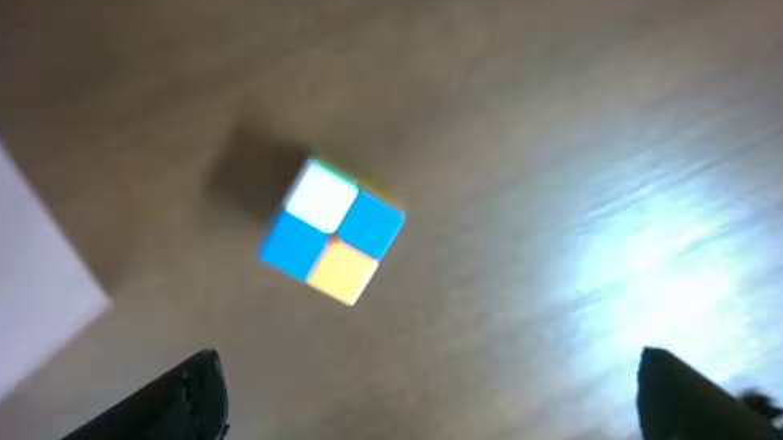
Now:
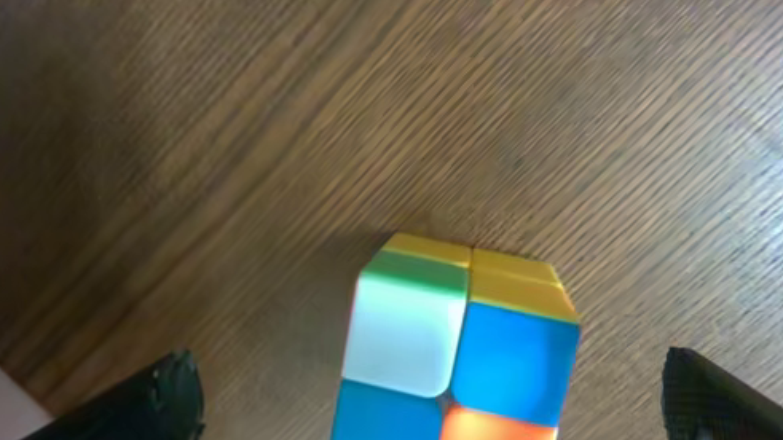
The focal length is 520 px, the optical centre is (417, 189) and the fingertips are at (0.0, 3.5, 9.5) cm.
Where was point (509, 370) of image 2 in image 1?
[366, 229]
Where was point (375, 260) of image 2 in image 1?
[314, 159]
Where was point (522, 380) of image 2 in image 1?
[370, 235]
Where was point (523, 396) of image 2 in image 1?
[368, 242]
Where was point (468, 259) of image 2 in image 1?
[357, 178]
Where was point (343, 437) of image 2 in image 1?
[275, 240]
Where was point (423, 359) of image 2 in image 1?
[329, 214]
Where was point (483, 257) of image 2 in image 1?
[365, 181]
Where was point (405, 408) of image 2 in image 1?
[312, 235]
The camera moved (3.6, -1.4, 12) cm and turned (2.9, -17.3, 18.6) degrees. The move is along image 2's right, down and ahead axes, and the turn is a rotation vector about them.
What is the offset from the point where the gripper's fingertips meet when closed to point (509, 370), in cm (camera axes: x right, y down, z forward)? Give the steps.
Match in image 1: (366, 229)
Lens distortion: small
With the camera's turn undone = (366, 229) rotated by (-2.9, 17.3, -18.6) degrees = (542, 245)
Disparity in y = 245 − 370 = -125 px
Pixels from centre = 245 − 189 = 56 px
Depth = (focal length × move down − pixels from centre × move ahead) / disparity = (520 × (-1.4) − 56 × 12) / (-125) = (-728 − 672) / (-125) = -1400 / (-125) = 11.2 cm
Right of the camera = (x − centre x) × depth / focal length = (509 − 417) × 11.2 / 520 = 2.0 cm
Down from the camera = (y − centre y) × depth / focal length = (370 − 189) × 11.2 / 520 = 3.9 cm
Offset = (right, down, depth) − fingertips = (2.0, 3.9, 11.2) − (0.0, 3.5, 9.5) = (2.0, 0.4, 1.7) cm
Between the fingers? maybe
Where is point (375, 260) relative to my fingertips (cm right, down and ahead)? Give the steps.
Match in image 1: (314, 159)
Lens distortion: small
With the camera's turn undone = (314, 159) rotated by (-2.9, 17.3, -18.6) degrees = (470, 194)
Disparity in x = 470 − 375 = 95 px
Pixels from centre = 470 − 417 = 53 px
Depth = (focal length × move right − pixels from centre × move ahead) / disparity = (520 × 3.6 − 53 × 12) / 95 = (1872 − 636) / 95 = 1236 / 95 = 13.0 cm
Right of the camera = (x − centre x) × depth / focal length = (375 − 417) × 13.0 / 520 = -1.1 cm
Down from the camera = (y − centre y) × depth / focal length = (260 − 189) × 13.0 / 520 = 1.8 cm
Offset = (right, down, depth) − fingertips = (-1.1, 1.8, 13.0) − (0.0, 3.5, 9.5) = (-1.1, -1.7, 3.5) cm
Between the fingers? no
